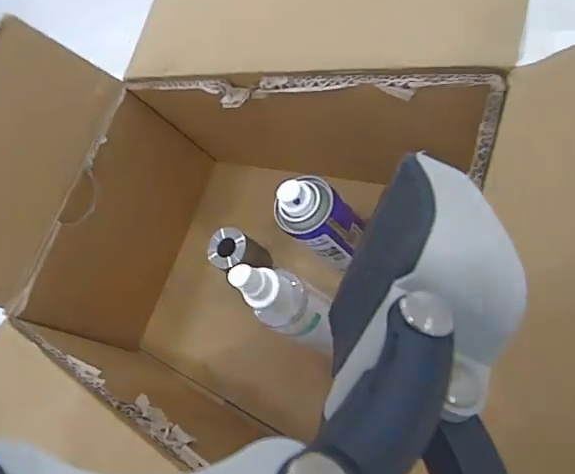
* **the point at column 25, row 291 range from camera:** 14.8 in.
* **camera proximity the point at column 555, row 174 vs the point at column 392, row 147:** The point at column 555, row 174.
* **distance camera to the point at column 244, row 1:** 13.8 in.
* **distance from camera to the point at column 164, row 310:** 19.5 in.
* **range to the point at column 183, row 151:** 19.0 in.
* **estimated 3D distance, the point at column 183, row 151 to the point at column 434, row 214:** 16.5 in.
* **the point at column 392, row 147 / the point at column 25, row 291 distance:** 11.9 in.
